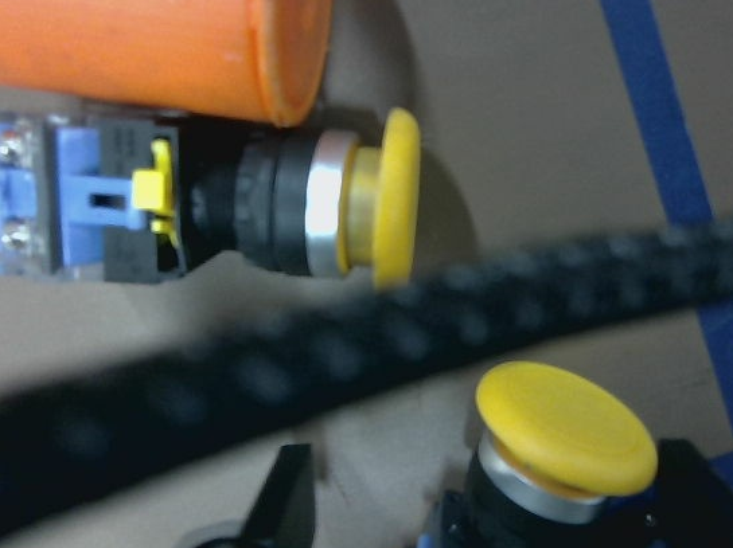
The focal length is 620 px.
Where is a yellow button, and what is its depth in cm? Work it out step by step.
Location: (568, 431)
Edge pixels: (479, 409), (654, 447)
Apparent size = √((654 − 479)² + (447 − 409)²) = 179 px
Actual size ≈ 3.6 cm
Depth = focal length × actual size / apparent size = 620 × 3.6 / 179 = 12.5 cm
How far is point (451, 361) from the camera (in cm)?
15.0
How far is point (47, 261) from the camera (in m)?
0.111
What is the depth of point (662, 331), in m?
0.147
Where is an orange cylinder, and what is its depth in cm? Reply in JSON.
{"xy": [176, 11], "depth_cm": 9.4}
